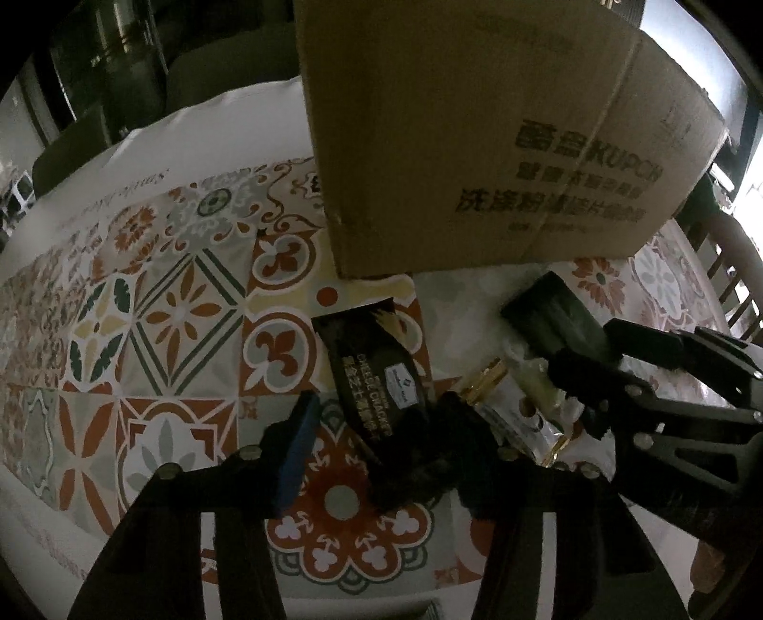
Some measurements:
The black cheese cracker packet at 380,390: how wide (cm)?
3.4 cm.
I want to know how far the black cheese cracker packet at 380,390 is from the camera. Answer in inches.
4.6 in.
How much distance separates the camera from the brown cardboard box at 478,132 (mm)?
76 mm.
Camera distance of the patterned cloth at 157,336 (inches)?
5.4 in.
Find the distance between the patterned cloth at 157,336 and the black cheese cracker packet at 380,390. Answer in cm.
13.5 cm.
